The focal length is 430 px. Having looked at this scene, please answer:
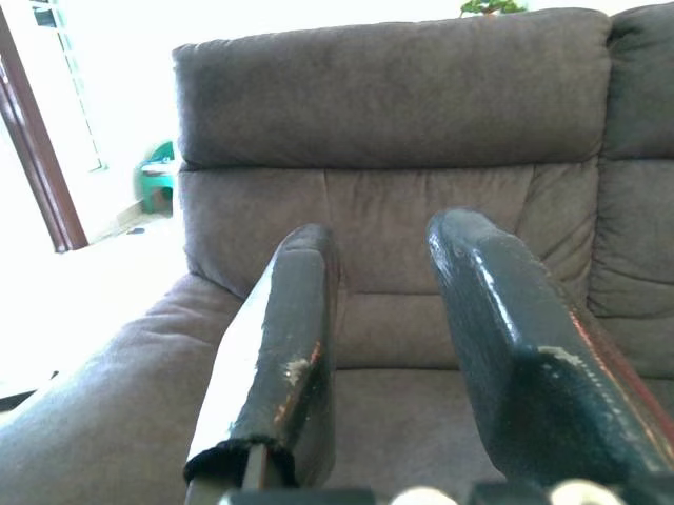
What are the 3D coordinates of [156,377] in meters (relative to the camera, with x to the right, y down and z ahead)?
(-0.218, 0.159, 0.504)

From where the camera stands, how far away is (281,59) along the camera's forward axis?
623mm

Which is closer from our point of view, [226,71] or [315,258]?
[315,258]

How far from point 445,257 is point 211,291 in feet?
2.137

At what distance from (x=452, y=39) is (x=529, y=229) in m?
0.296

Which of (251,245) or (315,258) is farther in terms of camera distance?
(251,245)

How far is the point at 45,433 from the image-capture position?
41.6 centimetres

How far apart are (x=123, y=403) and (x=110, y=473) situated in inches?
3.27

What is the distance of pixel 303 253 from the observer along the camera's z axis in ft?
0.243

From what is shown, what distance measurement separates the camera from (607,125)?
0.610 meters

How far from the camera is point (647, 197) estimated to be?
2.003ft

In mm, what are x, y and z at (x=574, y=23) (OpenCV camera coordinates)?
(329, -308, 592)

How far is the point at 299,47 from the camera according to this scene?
2.035 ft

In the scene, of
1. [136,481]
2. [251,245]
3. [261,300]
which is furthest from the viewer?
[251,245]

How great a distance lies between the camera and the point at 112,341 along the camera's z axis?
574 millimetres

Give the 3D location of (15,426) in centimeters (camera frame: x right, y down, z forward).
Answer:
(-33.1, 18.7, 43.3)

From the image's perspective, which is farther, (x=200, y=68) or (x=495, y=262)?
(x=200, y=68)

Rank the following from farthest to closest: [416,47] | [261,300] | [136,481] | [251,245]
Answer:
[251,245] > [416,47] > [136,481] > [261,300]

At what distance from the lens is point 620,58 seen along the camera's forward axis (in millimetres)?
588

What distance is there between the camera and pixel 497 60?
585mm

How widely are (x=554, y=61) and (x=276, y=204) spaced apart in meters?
0.444

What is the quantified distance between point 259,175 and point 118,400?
1.232 feet

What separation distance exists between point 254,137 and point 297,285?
629 millimetres
